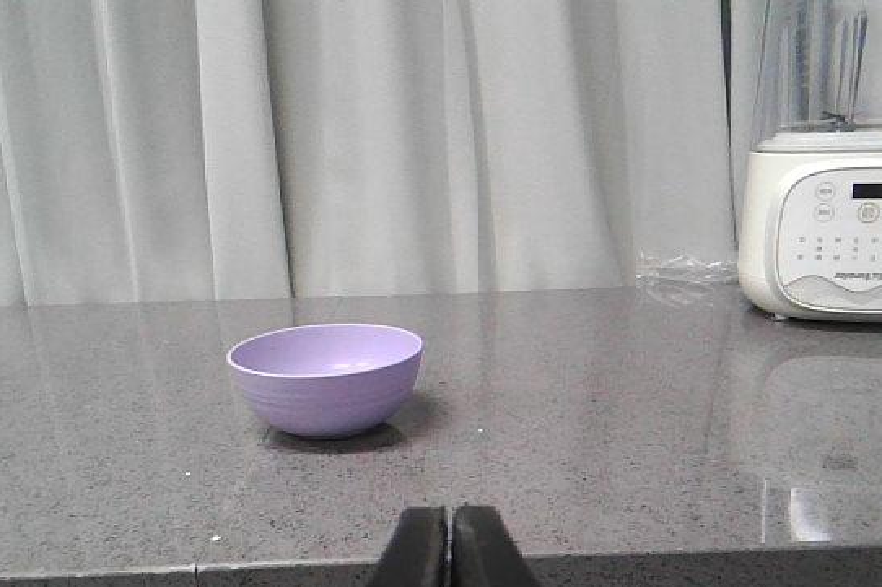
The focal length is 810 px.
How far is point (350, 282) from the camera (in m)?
1.005
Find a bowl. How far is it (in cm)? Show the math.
Position in the image: (331, 381)
Opposite edges: (236, 380), (414, 380)
Size in the image = 414 - 236 = 178 px
Real size ≈ 11.3 cm
Distance = focal length × real size / size in the image = 810 × 11.3 / 178 = 51.4 cm
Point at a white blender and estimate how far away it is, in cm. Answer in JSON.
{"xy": [860, 187], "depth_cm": 71.7}
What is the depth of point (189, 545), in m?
0.413
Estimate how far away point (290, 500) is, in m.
0.457
